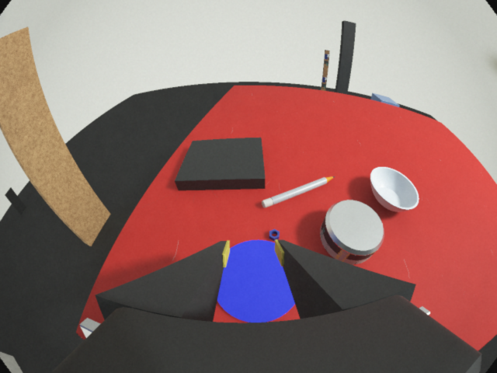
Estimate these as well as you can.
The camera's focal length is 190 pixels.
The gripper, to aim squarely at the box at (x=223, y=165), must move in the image up.
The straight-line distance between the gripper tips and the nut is 86 millimetres.
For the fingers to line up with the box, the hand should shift 44 millimetres left.
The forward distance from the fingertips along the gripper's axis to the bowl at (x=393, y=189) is 117 millimetres.
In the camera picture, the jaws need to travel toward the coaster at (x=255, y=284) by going down.
